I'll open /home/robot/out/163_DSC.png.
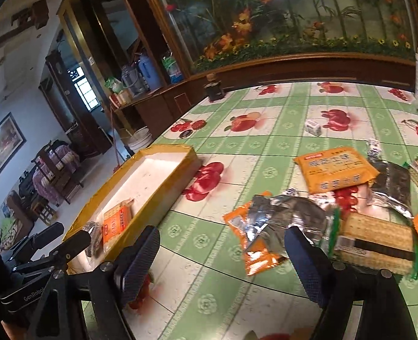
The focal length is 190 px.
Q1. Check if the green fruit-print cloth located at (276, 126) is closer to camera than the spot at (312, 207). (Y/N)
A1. N.

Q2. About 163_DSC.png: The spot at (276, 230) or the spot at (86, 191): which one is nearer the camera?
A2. The closer one is the spot at (276, 230).

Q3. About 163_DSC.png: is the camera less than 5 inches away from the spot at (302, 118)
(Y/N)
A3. N.

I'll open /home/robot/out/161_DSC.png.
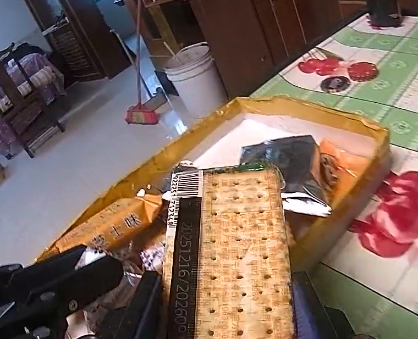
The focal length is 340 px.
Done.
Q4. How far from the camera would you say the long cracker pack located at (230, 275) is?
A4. It's about 4.3 inches away.

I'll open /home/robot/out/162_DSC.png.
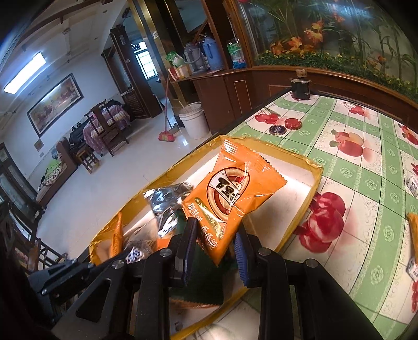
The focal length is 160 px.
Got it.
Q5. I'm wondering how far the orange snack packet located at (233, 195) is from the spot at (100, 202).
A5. Looks like 83.7 inches.

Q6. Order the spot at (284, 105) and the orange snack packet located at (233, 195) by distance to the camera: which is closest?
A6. The orange snack packet located at (233, 195), it seems.

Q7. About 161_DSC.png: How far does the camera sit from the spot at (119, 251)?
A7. Around 9.8 inches.

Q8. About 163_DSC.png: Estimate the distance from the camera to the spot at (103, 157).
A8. Roughly 127.2 inches.

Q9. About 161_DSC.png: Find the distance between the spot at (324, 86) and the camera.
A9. Roughly 15.1 inches from the viewpoint.

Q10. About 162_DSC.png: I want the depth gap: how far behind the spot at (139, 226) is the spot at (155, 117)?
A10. Just about 118.5 inches.

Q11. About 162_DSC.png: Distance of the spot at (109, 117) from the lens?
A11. Looks like 91.0 inches.

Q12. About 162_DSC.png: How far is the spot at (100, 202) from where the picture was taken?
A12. I'd say 65.4 inches.

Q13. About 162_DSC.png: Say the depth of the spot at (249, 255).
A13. It's roughly 3.0 inches from the lens.

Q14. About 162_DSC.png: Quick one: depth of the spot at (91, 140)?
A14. That's 94.2 inches.

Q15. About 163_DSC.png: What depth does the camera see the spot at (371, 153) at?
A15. 7.8 inches, roughly.

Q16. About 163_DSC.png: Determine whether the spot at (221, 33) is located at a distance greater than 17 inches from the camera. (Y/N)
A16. Y.

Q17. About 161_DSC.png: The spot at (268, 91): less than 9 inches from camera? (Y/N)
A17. N.

